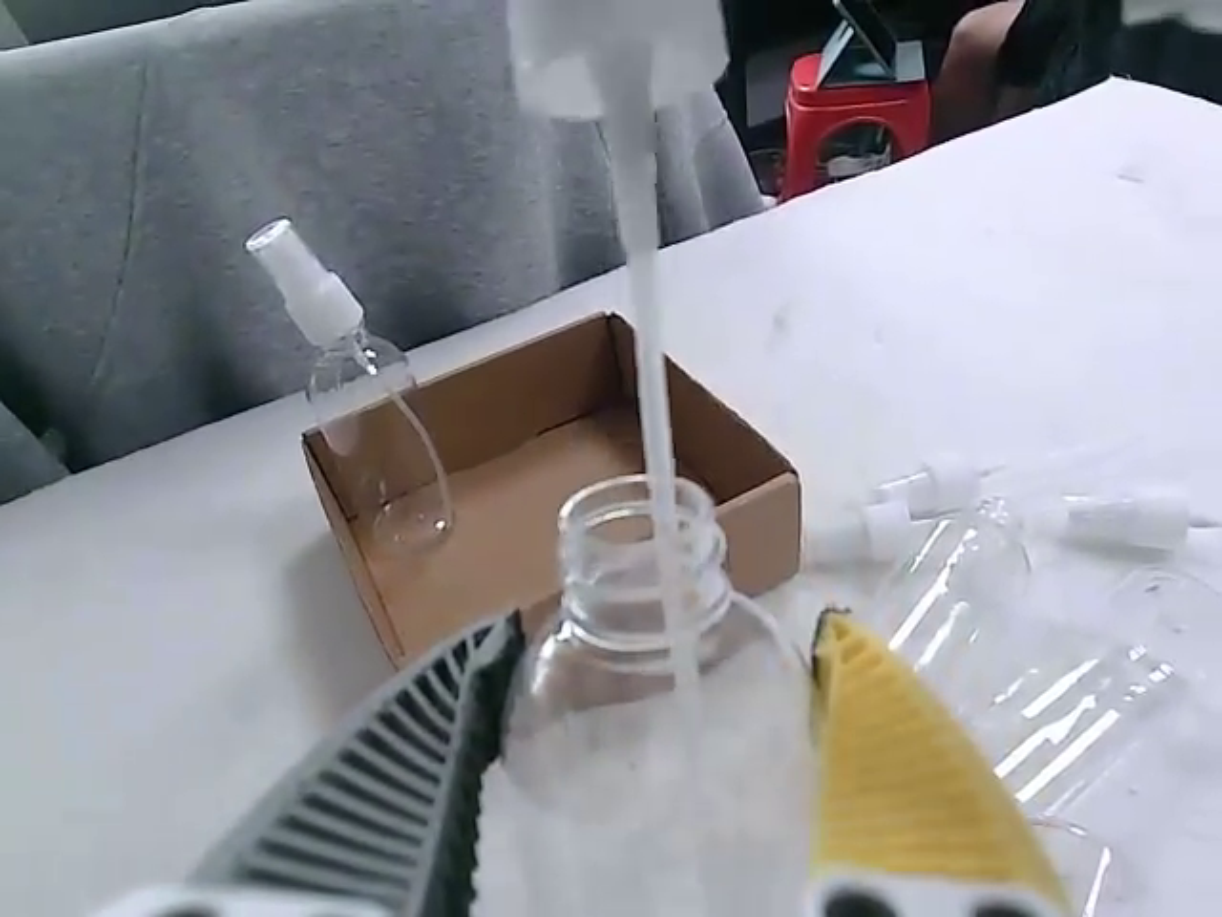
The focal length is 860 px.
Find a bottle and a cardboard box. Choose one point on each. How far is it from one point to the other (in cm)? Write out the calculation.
Bottle: pixel (363, 371), depth ≈ 32.5 cm
Cardboard box: pixel (531, 425), depth ≈ 41.7 cm
Offset in the image plane ≈ 5.7 cm
Depth offset = 41.7 − 32.5 = 9.2 cm
Straight-line distance = √(offset in the image plane² + depth offset²) = √(5.7² + 9.2²) = 10.8 cm
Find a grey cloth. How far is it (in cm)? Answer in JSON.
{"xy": [363, 119], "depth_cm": 44.1}
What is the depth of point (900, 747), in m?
0.091
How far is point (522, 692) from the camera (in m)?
0.112
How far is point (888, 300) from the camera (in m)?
0.460
